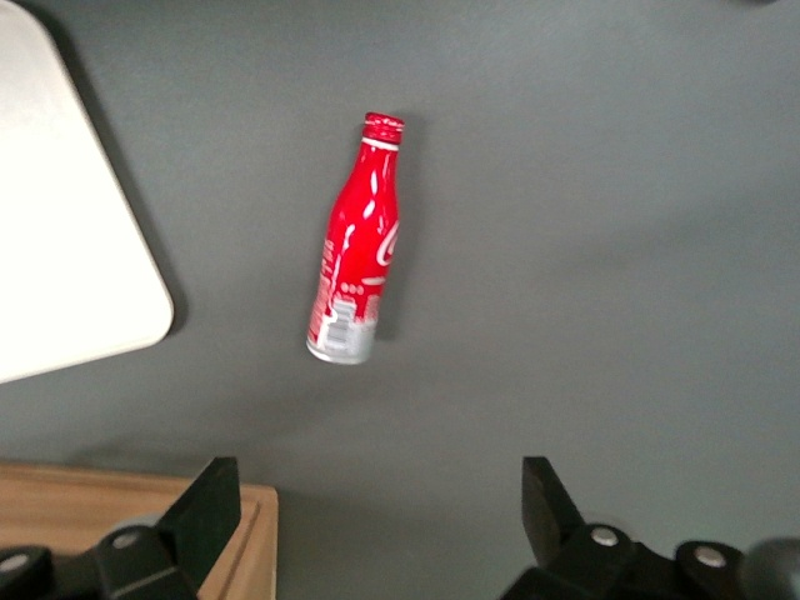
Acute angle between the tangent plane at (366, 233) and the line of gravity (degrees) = 82
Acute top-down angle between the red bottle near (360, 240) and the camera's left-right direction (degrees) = 77
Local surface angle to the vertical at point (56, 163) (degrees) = 89
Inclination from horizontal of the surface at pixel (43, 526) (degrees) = 89
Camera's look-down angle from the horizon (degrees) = 70
